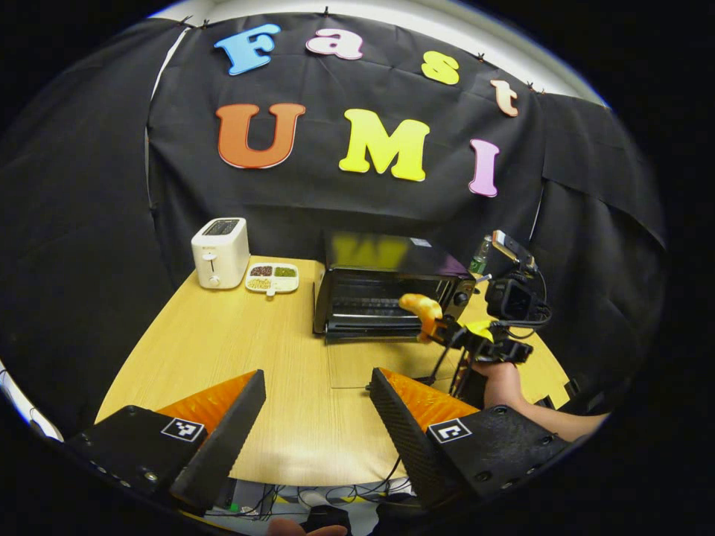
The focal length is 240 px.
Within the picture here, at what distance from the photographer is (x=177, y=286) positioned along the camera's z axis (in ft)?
2.51

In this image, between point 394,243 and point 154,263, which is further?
point 154,263

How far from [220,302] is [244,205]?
39.9cm

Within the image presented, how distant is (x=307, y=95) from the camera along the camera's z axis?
578 millimetres

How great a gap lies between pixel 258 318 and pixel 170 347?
21.2 centimetres

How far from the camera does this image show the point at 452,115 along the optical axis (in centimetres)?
68.6

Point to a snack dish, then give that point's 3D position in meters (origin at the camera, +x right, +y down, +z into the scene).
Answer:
[272, 277], at (-0.226, 0.028, 0.608)

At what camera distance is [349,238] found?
52.4 centimetres

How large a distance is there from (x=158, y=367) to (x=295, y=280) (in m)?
0.42

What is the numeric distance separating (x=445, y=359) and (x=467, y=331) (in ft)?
0.77

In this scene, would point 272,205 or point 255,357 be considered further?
point 272,205

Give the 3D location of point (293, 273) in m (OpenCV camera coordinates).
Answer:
(-0.179, 0.017, 0.644)

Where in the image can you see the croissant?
(421, 307)

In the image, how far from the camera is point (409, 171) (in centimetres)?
76.9

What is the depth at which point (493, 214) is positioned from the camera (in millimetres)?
899

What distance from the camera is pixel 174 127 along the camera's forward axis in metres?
0.47

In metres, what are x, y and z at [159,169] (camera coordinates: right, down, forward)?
(-0.646, -0.395, 0.525)

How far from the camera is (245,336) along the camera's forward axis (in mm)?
423

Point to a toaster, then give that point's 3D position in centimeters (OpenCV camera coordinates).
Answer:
(220, 253), at (-31.8, -4.1, 49.0)

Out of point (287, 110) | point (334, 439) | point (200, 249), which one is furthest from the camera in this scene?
point (287, 110)
